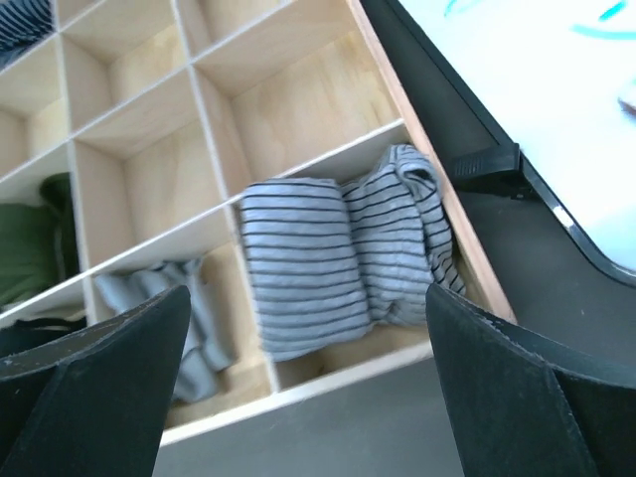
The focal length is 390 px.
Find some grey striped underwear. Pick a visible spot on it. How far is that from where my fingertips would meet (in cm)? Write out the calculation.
Where the fingertips would meet: pixel (308, 294), depth ≈ 14.9 cm
Grey striped underwear: pixel (345, 258), depth ≈ 19.6 cm
Ahead = object depth − fingertip depth = 19.6 − 14.9 = 4.7 cm
Right of the fingertips ≈ 1.7 cm
Down from the fingertips ≈ -1.2 cm
Straight-line distance = √(ahead² + right² + down²) = √(4.7² + 1.7² + (-1.2)²) = 5.1 cm
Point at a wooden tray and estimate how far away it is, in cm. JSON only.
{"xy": [171, 104], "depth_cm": 28.4}
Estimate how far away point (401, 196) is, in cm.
18.8
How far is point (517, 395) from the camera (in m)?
0.084
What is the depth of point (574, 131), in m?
0.152
